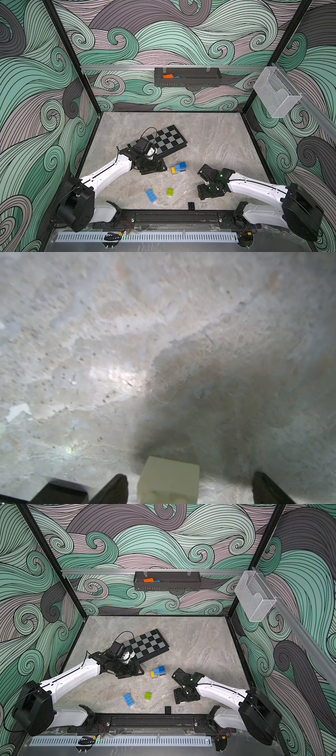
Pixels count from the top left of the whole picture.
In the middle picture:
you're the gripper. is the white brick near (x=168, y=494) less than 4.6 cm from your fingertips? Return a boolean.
true
